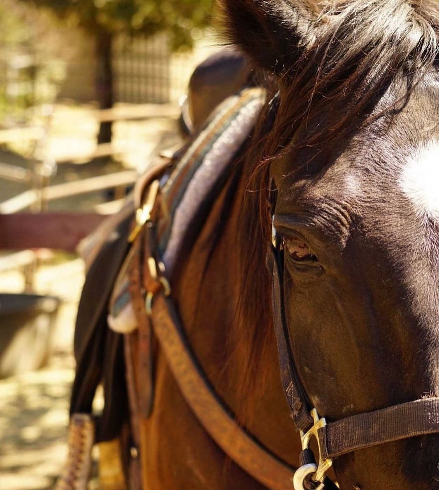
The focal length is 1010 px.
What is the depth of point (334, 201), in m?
1.220
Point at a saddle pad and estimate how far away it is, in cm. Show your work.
Location: (190, 189)
Edge pixels: (110, 327), (253, 87)
Apparent size = √((253 − 110)² + (327 − 87)²) = 279 px
True size ≈ 46.0 cm
Distance from the camera = focal length × true size ÷ apparent size = 1010 × 46.0 ÷ 279 = 166.5 cm
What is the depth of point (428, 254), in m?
1.192
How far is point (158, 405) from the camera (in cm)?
161.7
